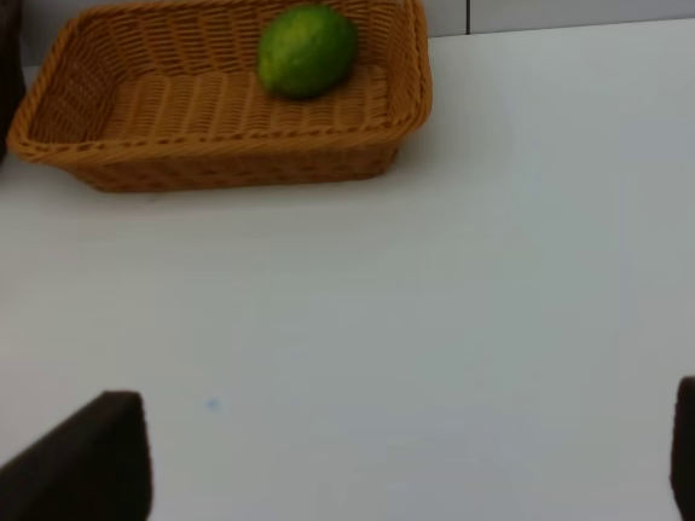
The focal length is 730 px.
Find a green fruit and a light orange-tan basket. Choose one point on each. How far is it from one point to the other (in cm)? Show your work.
Green fruit: at (307, 48), depth ≈ 57.4 cm
Light orange-tan basket: at (146, 98), depth ≈ 63.1 cm
Difference in the image plane ≈ 14.7 cm
Depth difference = 63.1 - 57.4 = 5.7 cm
Total distance = √(difference in the image plane² + depth difference²) = √(14.7² + 5.7²) = 15.8 cm
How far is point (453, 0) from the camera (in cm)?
65.9
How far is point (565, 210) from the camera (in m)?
0.507
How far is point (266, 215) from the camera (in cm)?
52.8
